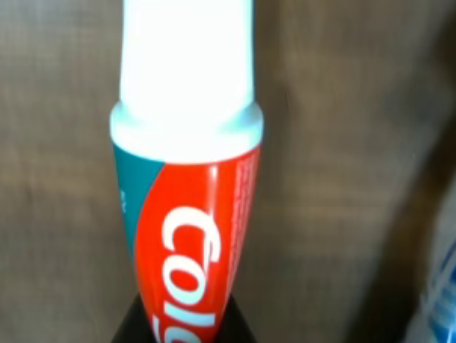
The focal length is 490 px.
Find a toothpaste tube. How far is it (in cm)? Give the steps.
Pixel: (186, 115)
Edges: (120, 185), (252, 185)
Span in the image = 252 − 120 = 132 px
Physical span ≈ 1.9 cm
Distance = focal length × physical span ÷ span in the image = 490 × 1.9 ÷ 132 = 7.1 cm
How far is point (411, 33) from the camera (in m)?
0.080
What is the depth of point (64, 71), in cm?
8.5
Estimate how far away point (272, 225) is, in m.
0.096
